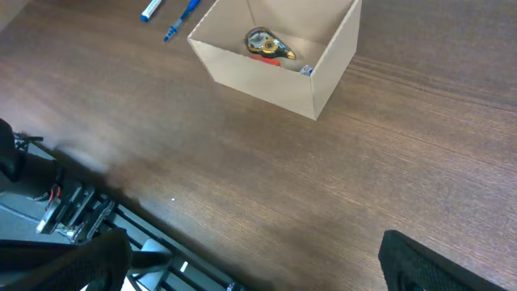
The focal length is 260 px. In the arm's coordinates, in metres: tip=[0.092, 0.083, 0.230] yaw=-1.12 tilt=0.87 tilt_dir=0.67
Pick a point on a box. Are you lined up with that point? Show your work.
Box: pixel (315, 24)
Where the gripper would land, going straight down: (307, 253)
Gap right in the picture ≈ 0.036 m
Gap up in the picture ≈ 0.324 m
Picture right, in the arm's axes = (cos(yaw), sin(yaw)) = (cos(-1.12), sin(-1.12)) = (0.436, -0.900)
Picture up, in the arm's axes = (-sin(yaw), cos(yaw)) = (0.900, 0.436)
Move = gap right × picture right + gap up × picture up = 0.036 × (0.436, -0.900) + 0.324 × (0.900, 0.436) = (0.307, 0.109) m
Goal = tip + move = (0.092, 0.083) + (0.307, 0.109) = (0.399, 0.192) m
Distance to move = √(0.307² + 0.109²) = 0.326 m
Lined up (within 0.02 m)? 0.326 ≥ 0.02, so no
